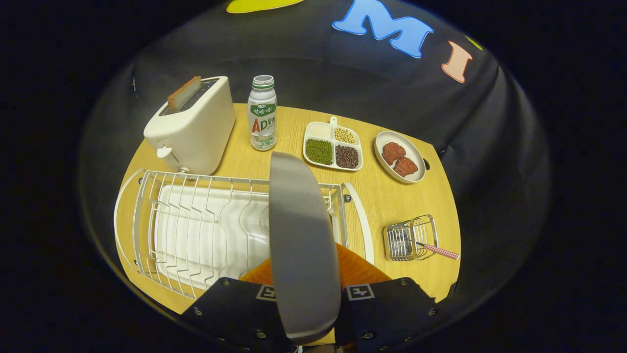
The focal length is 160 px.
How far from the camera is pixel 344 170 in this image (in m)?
0.398

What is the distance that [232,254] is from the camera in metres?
0.233

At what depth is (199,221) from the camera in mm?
241

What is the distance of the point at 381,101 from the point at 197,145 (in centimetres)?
66.9

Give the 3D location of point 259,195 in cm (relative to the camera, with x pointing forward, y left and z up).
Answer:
(29.8, 11.3, -2.8)

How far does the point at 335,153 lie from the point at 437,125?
714 mm

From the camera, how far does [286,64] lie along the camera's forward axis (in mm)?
390

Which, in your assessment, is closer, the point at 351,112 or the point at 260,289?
the point at 260,289

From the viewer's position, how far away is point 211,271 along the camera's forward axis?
7.98 inches

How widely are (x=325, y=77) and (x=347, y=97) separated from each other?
138mm

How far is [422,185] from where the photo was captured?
44.9 cm

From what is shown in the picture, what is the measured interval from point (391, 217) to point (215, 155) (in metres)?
0.435

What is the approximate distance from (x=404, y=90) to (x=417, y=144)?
274 millimetres

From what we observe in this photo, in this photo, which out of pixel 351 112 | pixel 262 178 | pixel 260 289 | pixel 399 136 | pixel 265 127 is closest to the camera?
pixel 260 289

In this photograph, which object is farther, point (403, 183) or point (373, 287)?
point (403, 183)

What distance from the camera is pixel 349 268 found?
0.088 meters

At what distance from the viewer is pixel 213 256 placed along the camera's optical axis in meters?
0.220

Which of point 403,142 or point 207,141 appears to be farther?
point 403,142

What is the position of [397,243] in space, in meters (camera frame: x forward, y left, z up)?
(0.305, -0.180, -0.157)

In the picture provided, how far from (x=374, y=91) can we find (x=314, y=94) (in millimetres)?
242

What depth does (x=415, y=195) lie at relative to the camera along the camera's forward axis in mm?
419

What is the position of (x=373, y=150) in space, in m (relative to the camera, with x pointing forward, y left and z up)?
(0.467, -0.172, 0.116)

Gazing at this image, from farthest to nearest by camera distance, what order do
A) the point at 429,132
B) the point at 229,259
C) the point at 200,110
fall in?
1. the point at 429,132
2. the point at 229,259
3. the point at 200,110
